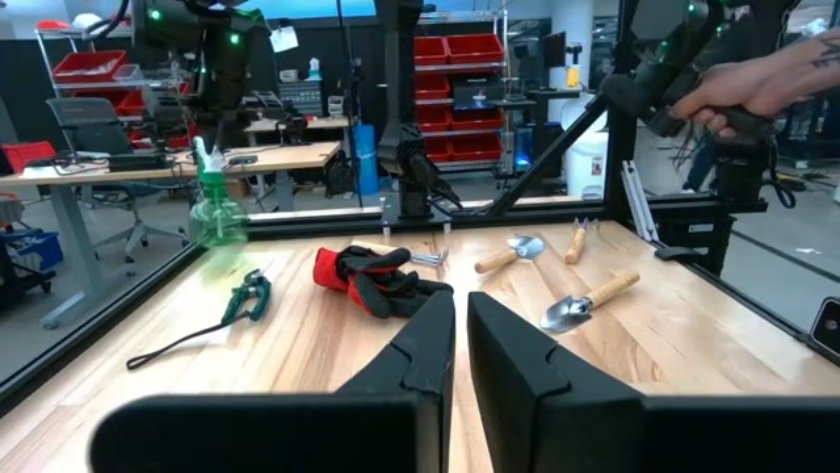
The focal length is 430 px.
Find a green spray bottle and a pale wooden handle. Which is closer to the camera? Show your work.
Green spray bottle: at (217, 214), depth ≈ 65.5 cm
Pale wooden handle: at (610, 289), depth ≈ 48.7 cm
Depths: 48.7 < 65.5
Closer to the camera: pale wooden handle
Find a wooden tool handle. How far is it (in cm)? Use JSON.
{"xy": [575, 247], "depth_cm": 61.9}
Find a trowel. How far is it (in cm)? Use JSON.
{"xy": [567, 315], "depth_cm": 45.3}
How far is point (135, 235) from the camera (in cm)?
324.1
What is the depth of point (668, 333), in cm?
42.9
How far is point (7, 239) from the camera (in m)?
2.665
